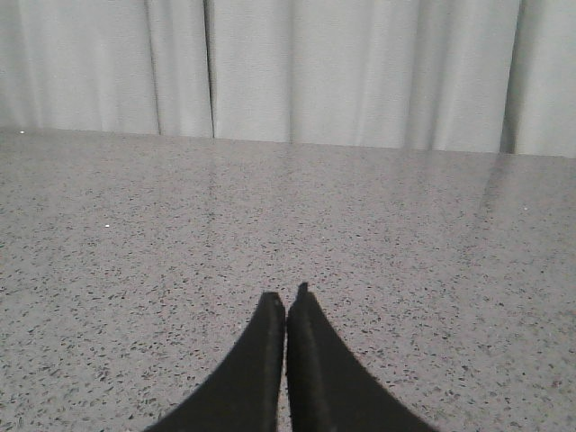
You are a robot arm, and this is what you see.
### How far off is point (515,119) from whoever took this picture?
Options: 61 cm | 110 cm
61 cm

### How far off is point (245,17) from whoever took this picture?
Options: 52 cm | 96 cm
52 cm

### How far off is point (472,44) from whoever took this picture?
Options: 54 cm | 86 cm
54 cm

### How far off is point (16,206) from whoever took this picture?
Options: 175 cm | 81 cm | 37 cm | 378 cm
37 cm

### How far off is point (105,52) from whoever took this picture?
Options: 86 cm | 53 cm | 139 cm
53 cm

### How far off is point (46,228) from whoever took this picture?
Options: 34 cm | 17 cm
34 cm

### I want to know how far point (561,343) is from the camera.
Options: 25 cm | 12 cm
25 cm

